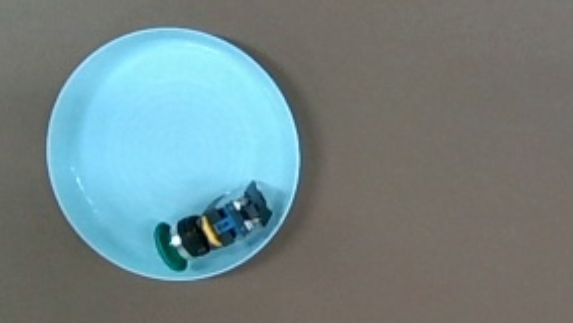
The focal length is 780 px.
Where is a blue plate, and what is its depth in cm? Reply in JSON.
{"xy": [168, 120], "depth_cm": 57.6}
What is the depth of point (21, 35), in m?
0.575
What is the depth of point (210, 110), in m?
0.573
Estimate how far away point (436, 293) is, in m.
0.585
